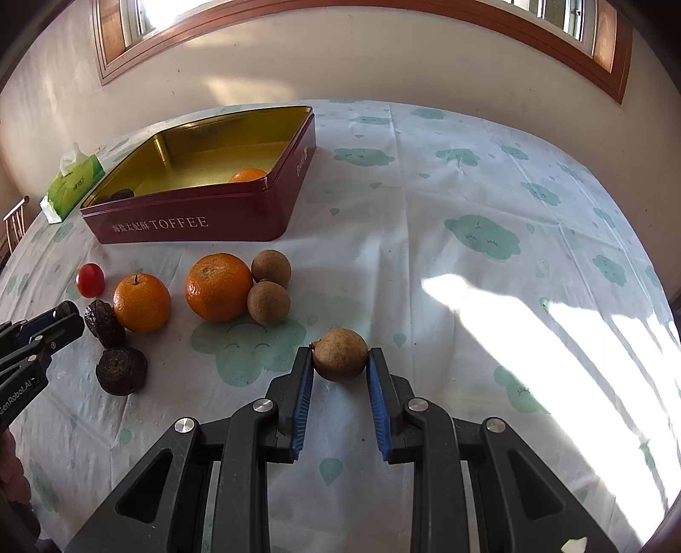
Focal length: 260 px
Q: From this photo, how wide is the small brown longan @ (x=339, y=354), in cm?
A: 2.4cm
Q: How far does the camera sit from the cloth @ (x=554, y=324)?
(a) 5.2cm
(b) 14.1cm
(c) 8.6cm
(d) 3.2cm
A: (b) 14.1cm
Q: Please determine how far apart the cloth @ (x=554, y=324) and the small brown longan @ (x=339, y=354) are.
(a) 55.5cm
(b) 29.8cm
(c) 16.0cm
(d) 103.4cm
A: (c) 16.0cm
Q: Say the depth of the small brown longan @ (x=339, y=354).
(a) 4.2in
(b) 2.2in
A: (a) 4.2in
